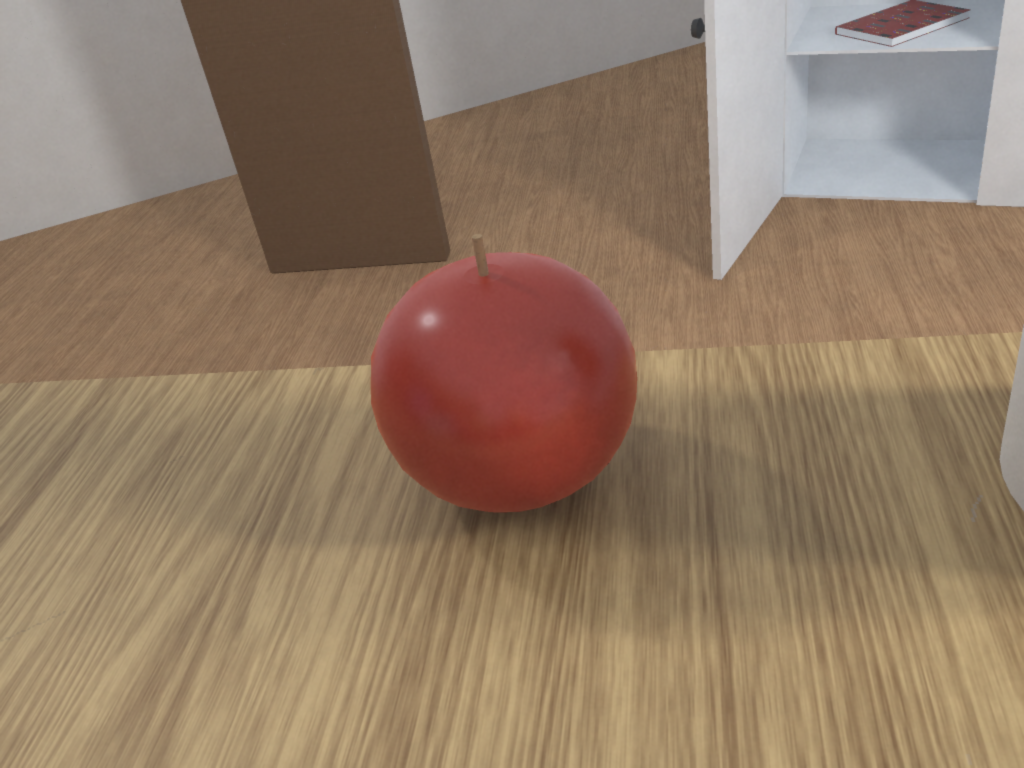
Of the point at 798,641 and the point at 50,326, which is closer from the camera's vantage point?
the point at 798,641

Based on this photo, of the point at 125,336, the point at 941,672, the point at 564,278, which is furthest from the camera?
the point at 125,336

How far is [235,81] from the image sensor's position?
1575 millimetres

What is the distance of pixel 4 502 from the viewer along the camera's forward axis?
293 mm

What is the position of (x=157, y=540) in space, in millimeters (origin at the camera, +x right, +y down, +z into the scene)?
(-99, 44, 267)

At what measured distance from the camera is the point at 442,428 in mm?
220

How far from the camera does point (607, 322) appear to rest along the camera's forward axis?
0.23 meters

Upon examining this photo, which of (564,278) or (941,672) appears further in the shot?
(564,278)

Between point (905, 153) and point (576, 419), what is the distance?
179.3 cm

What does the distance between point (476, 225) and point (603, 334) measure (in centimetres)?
163.3

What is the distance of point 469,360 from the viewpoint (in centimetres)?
21.7

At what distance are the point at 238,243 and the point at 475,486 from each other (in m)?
1.81

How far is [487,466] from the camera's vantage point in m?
0.22

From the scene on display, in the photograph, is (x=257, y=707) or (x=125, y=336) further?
(x=125, y=336)

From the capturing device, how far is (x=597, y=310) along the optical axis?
0.23m

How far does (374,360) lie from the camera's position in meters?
0.24

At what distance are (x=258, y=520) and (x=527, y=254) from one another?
106mm

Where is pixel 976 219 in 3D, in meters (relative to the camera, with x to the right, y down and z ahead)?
(0.762, -0.270, 1.569)

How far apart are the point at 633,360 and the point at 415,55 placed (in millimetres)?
2199

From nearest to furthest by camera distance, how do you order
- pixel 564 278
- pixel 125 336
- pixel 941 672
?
pixel 941 672 → pixel 564 278 → pixel 125 336

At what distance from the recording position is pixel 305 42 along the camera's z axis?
152.2 cm

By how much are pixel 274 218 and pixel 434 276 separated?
155.7 cm

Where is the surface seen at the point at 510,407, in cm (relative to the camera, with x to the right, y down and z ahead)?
(0.0, 0.5, 21.6)
